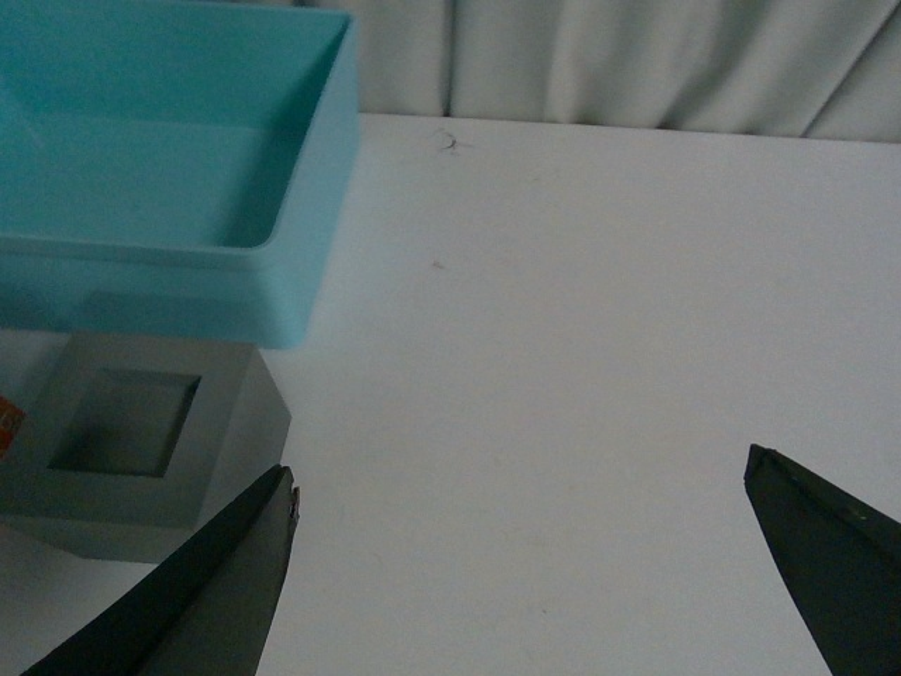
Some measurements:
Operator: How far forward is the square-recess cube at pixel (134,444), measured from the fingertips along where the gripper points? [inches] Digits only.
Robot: 4.4
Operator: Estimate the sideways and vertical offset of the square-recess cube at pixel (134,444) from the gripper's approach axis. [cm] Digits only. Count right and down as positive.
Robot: [-14.7, 9.0]
